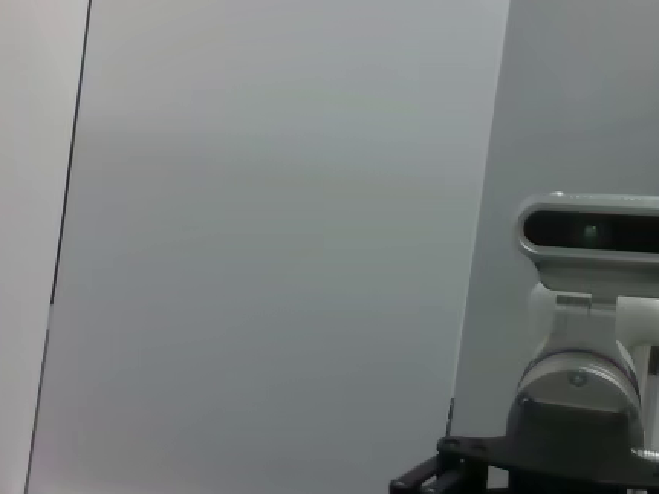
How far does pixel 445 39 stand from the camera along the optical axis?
0.804 m

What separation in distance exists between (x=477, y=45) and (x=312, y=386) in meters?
0.337

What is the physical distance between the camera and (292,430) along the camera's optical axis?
0.861m

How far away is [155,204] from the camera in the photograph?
33.56 inches

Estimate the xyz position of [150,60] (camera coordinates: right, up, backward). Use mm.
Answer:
(-160, 167, -837)

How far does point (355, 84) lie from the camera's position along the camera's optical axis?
0.819m

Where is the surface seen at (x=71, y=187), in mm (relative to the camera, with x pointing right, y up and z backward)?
(-238, 55, -856)

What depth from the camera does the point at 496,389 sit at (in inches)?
32.83

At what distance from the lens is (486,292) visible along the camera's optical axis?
833 mm

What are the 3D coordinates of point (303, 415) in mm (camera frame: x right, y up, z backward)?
(-24, -156, -859)

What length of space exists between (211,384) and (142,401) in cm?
7.0

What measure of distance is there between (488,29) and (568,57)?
77 mm

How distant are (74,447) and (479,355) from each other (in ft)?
1.298

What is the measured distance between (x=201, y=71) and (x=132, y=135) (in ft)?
0.283

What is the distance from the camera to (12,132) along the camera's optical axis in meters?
0.757

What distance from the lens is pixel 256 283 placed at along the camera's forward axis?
2.795 feet

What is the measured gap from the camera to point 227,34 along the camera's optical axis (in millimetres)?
827

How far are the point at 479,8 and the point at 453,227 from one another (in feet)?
0.615
